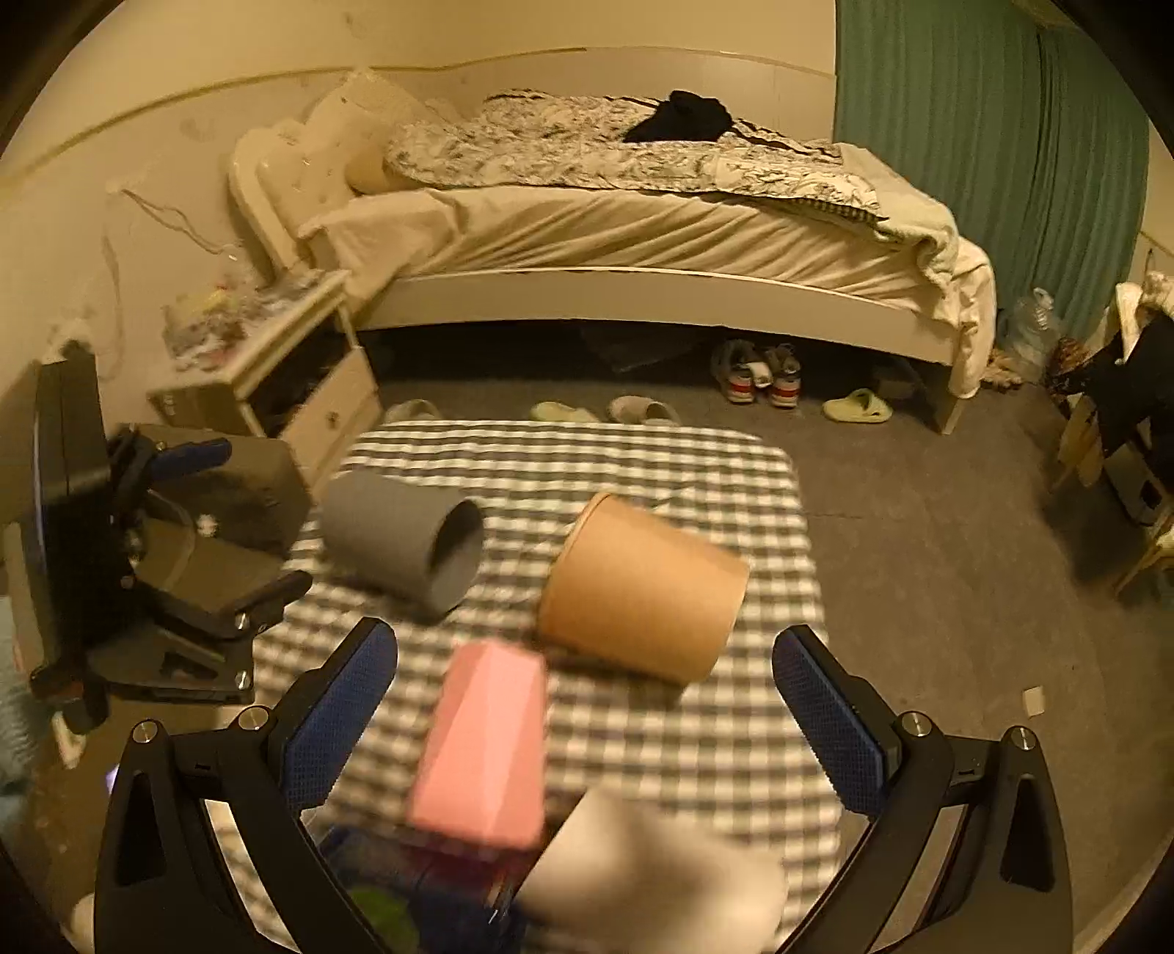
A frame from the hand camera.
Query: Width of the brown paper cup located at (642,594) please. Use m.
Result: 0.086 meters.
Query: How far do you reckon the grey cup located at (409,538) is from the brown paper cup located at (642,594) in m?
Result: 0.129 meters.
